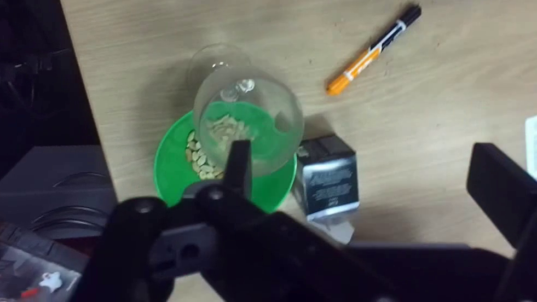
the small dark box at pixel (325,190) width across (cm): 7.5
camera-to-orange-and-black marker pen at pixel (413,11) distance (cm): 51.4
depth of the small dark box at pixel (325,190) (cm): 48.5
